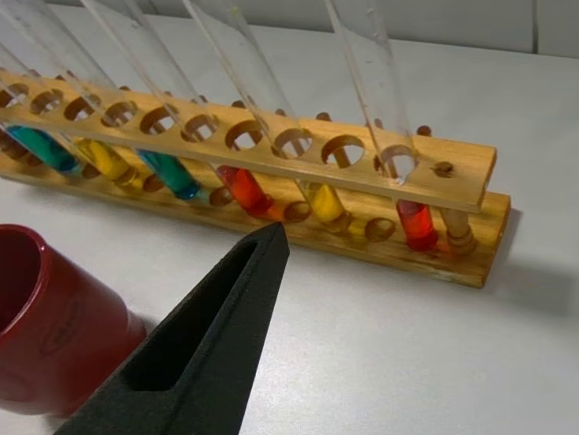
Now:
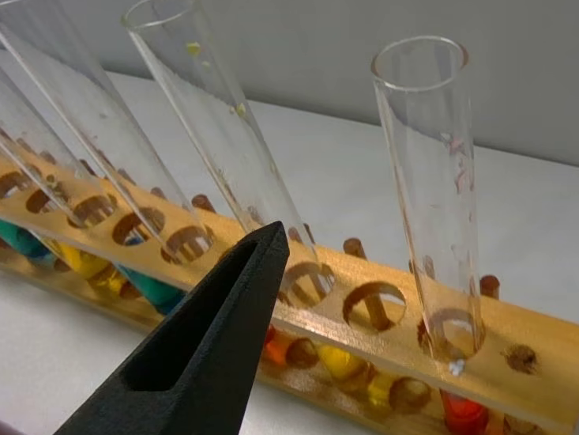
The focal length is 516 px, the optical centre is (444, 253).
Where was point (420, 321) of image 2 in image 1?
[375, 156]
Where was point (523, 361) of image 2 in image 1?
[444, 171]
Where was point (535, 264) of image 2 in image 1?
[472, 131]
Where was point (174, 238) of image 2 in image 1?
[190, 123]
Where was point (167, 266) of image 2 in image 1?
[187, 144]
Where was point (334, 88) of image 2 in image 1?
[291, 1]
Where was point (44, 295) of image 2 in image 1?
[78, 200]
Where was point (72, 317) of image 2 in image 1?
[106, 213]
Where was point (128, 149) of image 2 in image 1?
[151, 52]
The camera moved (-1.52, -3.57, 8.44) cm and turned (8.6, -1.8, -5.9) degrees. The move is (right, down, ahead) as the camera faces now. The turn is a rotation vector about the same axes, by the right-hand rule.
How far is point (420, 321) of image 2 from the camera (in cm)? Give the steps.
Match in image 1: (375, 156)
Lens distortion: small
Without the rotation = (375, 156) rotated by (-8.6, 1.8, 5.9) degrees = (399, 229)
Shift in y = 229 − 321 = -92 px
Pixels from centre = 229 − 253 = -24 px
Depth = (focal length × move down − pixels from centre × move ahead) / shift = (516 × (-3.57) − (-24) × 8.44) / (-92) = (-1842.12 − (-202.56)) / (-92) = -1639.56 / (-92) = 17.8 cm
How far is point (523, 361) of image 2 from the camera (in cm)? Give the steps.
Match in image 1: (444, 171)
Lens distortion: small
Without the rotation = (444, 171) rotated by (-8.6, 1.8, 5.9) degrees = (464, 250)
Shift in y = 250 − 361 = -111 px
Pixels from centre = 250 − 253 = -3 px
Depth = (focal length × move down − pixels from centre × move ahead) / shift = (516 × (-3.57) − (-3) × 8.44) / (-111) = (-1842.12 − (-25.32)) / (-111) = -1816.8 / (-111) = 16.4 cm
